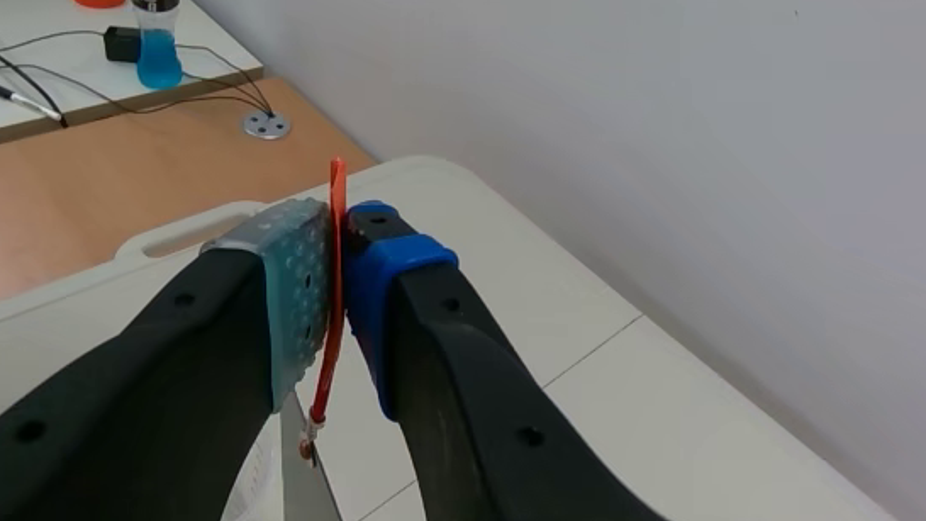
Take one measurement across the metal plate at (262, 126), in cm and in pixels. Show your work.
Actual size ~ 7.3 cm
Edges: (243, 124), (290, 128)
Apparent size = sqrt((290 - 243)**2 + (128 - 124)**2) = 47 px
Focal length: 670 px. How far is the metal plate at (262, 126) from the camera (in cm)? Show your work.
Depth = focal length * actual size / apparent size = 670 * 7.3 / 47 = 104.1 cm
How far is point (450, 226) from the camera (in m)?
0.62
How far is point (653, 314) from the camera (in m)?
0.74
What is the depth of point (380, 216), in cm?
12.1
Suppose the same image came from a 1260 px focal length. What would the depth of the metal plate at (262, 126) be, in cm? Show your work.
Depth = focal length * actual size / apparent size = 1260 * 7.3 / 47 = 195.7 cm
